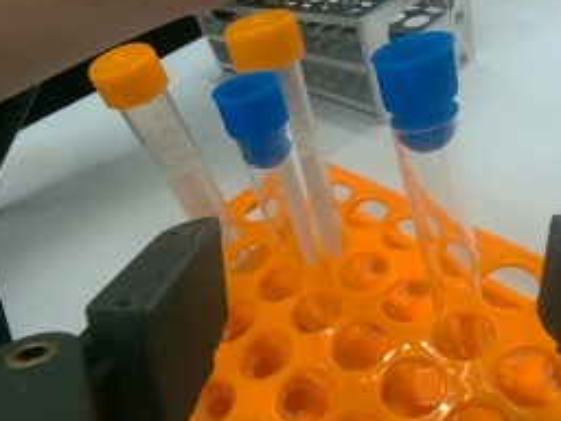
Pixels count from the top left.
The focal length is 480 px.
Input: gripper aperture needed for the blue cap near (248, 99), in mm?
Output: Something like 14 mm.
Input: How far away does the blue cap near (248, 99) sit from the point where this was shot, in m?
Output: The camera is 0.106 m from the blue cap near (248, 99).
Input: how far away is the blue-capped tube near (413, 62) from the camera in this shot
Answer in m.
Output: Maybe 0.087 m.
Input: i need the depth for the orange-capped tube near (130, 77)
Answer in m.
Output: It's about 0.138 m away.
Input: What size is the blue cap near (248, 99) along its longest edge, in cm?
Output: Somewhere around 2.3 cm.
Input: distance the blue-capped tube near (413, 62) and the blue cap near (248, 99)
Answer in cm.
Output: They're about 3.9 cm apart.
